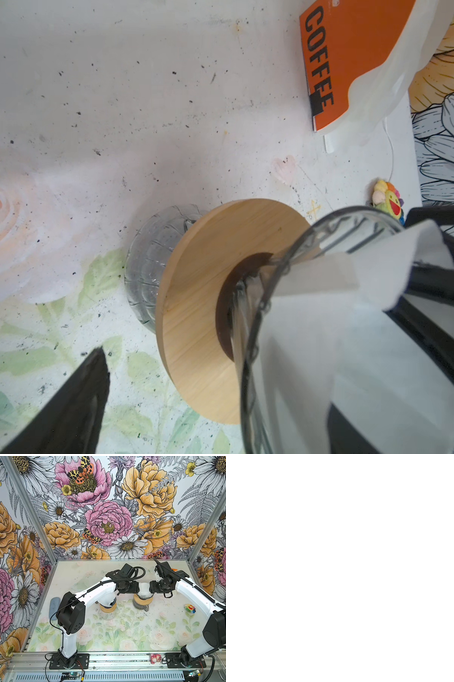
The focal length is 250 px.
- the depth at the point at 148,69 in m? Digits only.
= 0.214
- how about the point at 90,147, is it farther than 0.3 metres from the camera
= No.
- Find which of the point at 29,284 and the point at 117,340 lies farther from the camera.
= point at 117,340
